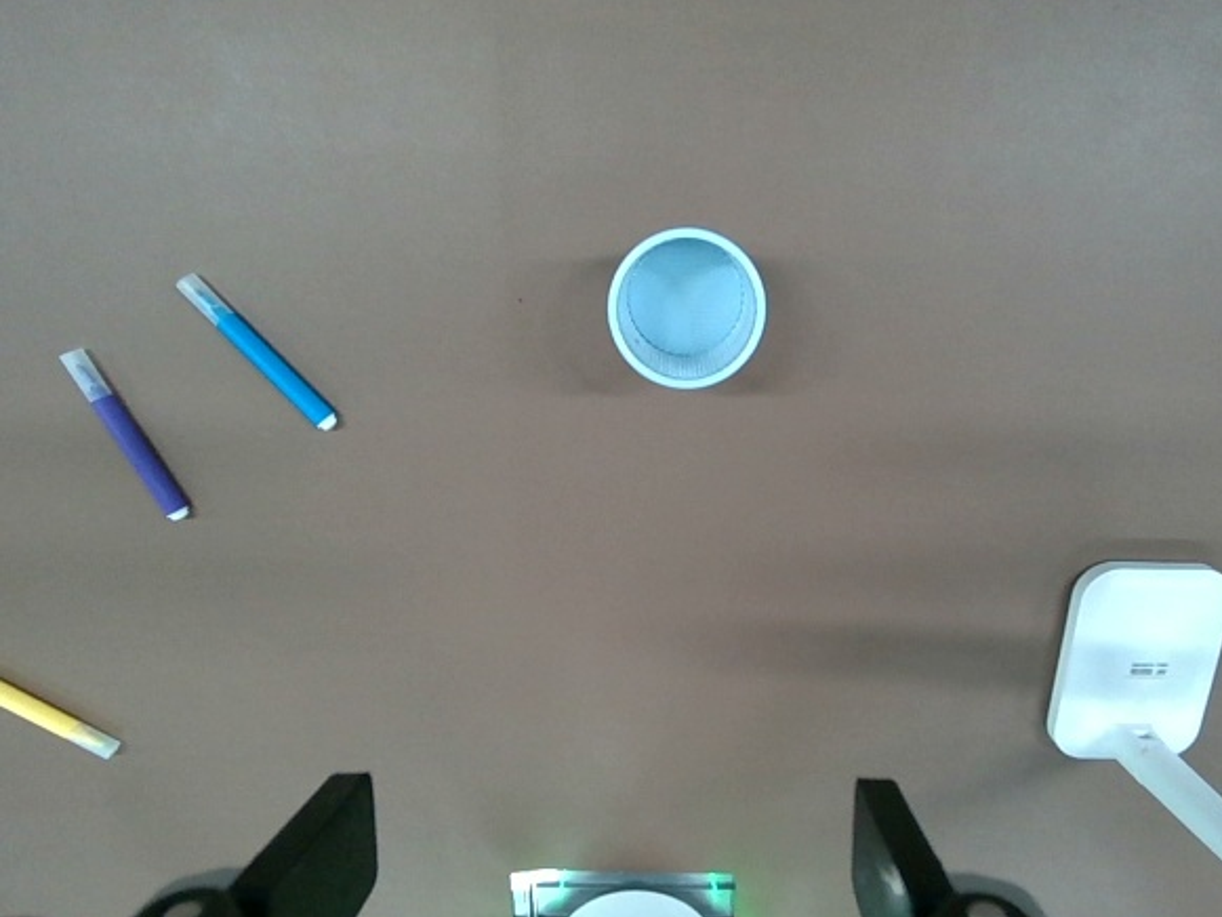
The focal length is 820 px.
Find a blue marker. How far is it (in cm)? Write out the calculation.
Position in the image: (232, 324)
Opposite edges: (184, 278), (332, 425)
Size in the image = sqrt((332 - 184)**2 + (425 - 278)**2) = 209 px
True size ~ 13.5 cm
Depth = focal length * true size / size in the image = 820 * 13.5 / 209 = 53.0 cm
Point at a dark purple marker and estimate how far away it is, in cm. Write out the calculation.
Position in the image: (118, 423)
Opposite edges: (71, 351), (184, 519)
Size in the image = sqrt((184 - 71)**2 + (519 - 351)**2) = 202 px
True size ~ 13.5 cm
Depth = focal length * true size / size in the image = 820 * 13.5 / 202 = 54.8 cm
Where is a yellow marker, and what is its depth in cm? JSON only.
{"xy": [22, 703], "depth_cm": 63.6}
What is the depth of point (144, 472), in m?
0.577
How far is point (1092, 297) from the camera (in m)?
0.553
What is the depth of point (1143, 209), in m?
0.536
